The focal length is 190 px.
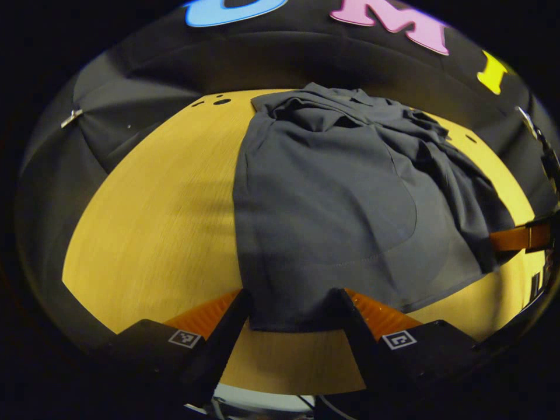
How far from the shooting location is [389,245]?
154 mm

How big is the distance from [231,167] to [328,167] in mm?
134

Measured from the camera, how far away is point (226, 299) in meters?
0.117

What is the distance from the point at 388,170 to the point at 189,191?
0.269 meters

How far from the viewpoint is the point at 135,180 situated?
0.266 meters

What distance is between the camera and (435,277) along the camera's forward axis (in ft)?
0.418

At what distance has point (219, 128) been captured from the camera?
34.3cm

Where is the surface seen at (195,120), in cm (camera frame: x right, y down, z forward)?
(-22.6, -26.5, 40.1)

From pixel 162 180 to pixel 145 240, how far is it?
11.7 cm

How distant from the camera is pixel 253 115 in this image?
369mm

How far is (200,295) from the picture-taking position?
5.71 inches

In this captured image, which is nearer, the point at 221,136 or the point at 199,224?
the point at 199,224

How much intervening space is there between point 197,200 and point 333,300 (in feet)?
0.641

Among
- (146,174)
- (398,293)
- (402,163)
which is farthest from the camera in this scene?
(146,174)

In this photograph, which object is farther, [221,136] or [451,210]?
[221,136]

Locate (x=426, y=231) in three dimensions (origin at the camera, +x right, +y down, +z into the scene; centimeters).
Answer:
(16.1, 2.6, 15.8)

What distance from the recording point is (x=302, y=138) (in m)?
0.273

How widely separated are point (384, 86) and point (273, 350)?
2.374 ft

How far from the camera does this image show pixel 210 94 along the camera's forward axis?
0.555 meters

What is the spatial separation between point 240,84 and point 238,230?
0.609m

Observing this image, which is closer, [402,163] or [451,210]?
[451,210]

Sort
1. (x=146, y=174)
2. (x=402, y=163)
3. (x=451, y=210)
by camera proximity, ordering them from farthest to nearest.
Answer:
1. (x=146, y=174)
2. (x=402, y=163)
3. (x=451, y=210)

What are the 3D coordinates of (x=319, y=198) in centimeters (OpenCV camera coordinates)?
(4.5, -1.5, 20.5)
